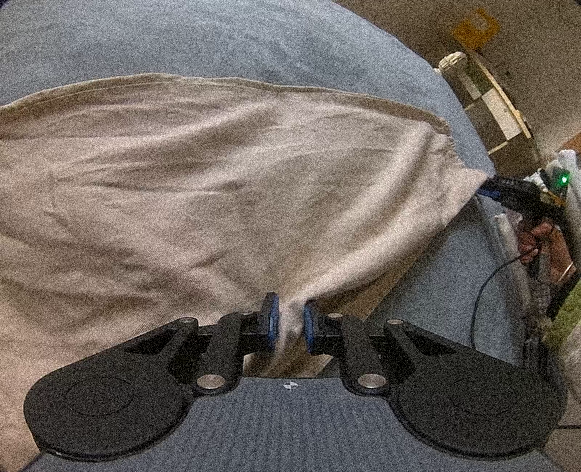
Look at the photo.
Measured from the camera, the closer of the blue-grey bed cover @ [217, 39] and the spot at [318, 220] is the spot at [318, 220].
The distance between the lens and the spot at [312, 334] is 9.5 cm.
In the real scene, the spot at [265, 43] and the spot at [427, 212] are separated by 26.2 cm, point to point.
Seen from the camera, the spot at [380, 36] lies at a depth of 50.7 cm.
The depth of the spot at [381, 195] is 23.0 cm.
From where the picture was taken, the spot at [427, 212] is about 25.2 cm away.
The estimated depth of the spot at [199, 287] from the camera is 12.6 cm.
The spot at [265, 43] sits 25.6 cm from the camera.
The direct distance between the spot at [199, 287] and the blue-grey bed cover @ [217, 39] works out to 25.0 cm.
